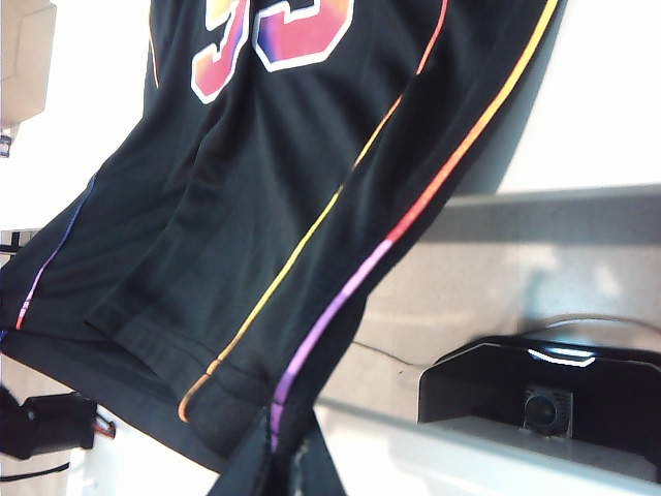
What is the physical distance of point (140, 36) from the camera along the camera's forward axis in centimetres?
51.8

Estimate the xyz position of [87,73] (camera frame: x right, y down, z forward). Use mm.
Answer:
(-326, -226, 617)

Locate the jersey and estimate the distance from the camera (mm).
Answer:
[290, 207], 303 mm

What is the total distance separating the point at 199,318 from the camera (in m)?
0.343

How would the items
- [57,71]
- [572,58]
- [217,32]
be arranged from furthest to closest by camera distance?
[57,71], [217,32], [572,58]

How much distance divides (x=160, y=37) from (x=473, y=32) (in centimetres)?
34.2

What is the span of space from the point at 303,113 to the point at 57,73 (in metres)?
0.565

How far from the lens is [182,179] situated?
42.3cm

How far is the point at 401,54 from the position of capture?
271 millimetres

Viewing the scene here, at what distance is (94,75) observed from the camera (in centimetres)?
60.0

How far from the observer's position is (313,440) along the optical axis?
0.085 meters

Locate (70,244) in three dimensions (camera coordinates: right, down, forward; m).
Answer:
(-0.271, -0.002, 0.481)

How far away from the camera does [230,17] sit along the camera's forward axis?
37.6 cm

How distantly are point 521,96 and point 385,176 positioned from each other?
0.251 feet

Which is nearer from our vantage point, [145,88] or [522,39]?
[522,39]

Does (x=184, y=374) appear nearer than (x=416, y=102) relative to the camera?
No

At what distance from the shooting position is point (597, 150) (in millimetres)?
209

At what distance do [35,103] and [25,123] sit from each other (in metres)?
0.070

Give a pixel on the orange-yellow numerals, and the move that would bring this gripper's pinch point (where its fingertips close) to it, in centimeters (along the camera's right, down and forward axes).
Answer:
(270, 35), offset (-4.1, -19.5, 25.7)
